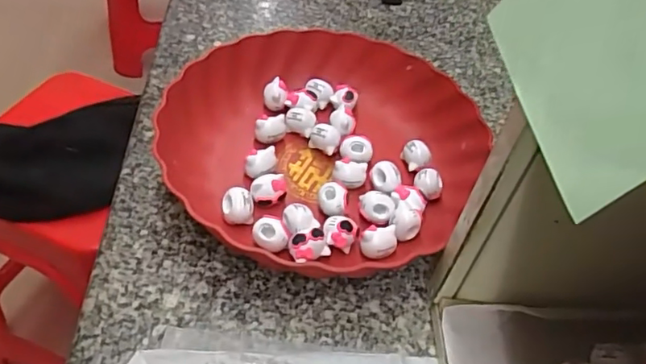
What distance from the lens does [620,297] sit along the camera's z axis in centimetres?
34.1

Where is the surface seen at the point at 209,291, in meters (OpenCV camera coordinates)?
(-0.073, 0.071, 0.358)

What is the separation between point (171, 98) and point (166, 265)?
0.426 ft

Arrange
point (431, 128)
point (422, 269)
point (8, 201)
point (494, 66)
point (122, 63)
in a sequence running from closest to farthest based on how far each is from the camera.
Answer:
point (422, 269)
point (431, 128)
point (494, 66)
point (8, 201)
point (122, 63)

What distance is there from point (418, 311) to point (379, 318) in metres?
0.027

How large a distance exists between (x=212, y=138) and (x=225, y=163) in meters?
0.025

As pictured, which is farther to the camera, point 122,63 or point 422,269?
point 122,63

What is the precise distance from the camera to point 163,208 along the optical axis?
15.70 inches

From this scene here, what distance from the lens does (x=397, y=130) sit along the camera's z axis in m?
0.482

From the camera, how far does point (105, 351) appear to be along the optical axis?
0.324 meters

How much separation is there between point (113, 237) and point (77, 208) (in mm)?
371

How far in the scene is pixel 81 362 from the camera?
31.9 cm

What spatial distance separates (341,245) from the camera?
0.374 meters

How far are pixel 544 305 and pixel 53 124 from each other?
2.053 feet

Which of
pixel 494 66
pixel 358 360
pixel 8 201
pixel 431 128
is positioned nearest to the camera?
pixel 358 360

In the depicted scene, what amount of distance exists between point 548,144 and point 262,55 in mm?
350

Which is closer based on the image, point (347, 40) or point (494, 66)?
point (347, 40)

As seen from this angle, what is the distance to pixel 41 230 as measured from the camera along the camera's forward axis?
685 millimetres

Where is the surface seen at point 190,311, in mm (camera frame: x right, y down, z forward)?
(-83, 81, 347)

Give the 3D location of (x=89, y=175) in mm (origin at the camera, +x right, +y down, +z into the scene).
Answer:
(-306, -9, 721)

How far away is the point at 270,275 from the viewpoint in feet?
1.211

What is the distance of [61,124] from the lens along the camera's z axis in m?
0.711

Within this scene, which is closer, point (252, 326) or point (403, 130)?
point (252, 326)
